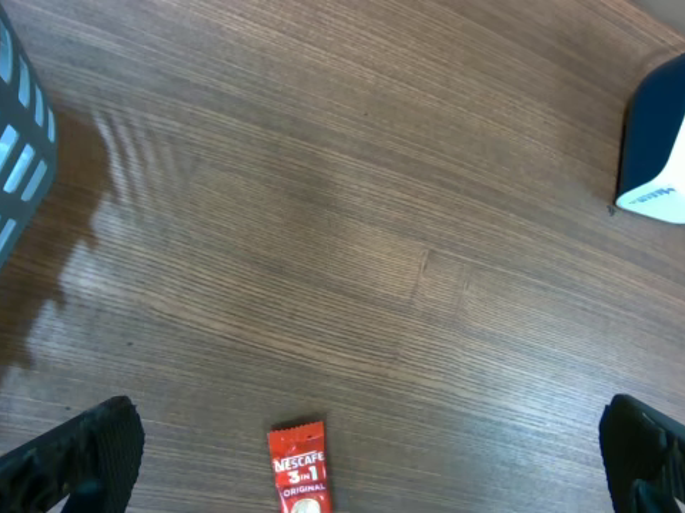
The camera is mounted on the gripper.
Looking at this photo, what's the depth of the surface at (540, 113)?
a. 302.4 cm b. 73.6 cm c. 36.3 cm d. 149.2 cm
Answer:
c
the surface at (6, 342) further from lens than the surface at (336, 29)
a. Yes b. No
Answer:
b
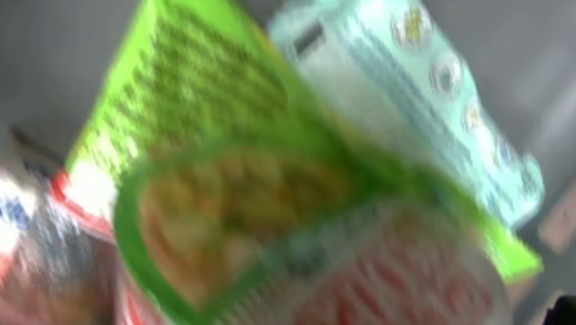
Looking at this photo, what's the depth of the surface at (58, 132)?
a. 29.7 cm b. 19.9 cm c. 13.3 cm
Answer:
b
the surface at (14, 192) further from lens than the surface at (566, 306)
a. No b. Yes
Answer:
b
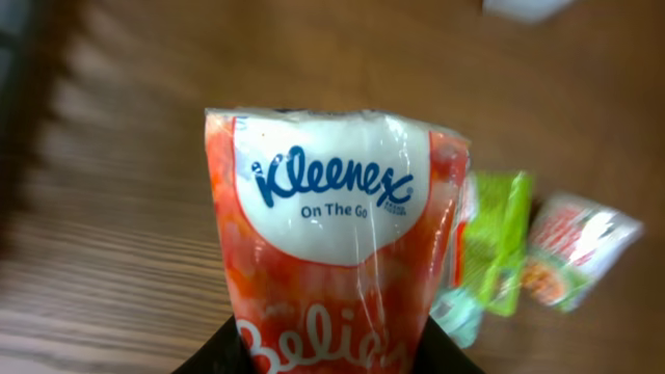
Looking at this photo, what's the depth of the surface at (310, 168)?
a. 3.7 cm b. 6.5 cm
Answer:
b
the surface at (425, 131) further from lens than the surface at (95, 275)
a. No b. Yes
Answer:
a
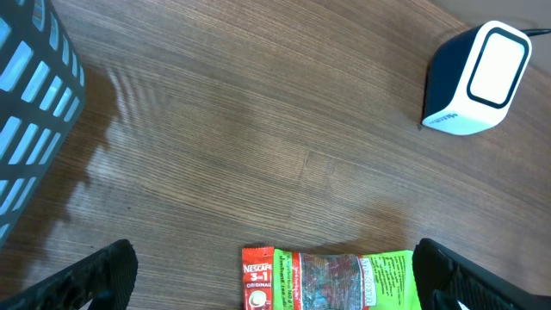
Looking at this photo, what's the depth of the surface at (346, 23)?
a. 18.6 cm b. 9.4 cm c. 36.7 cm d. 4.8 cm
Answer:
c
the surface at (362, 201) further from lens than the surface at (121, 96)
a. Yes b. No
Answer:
a
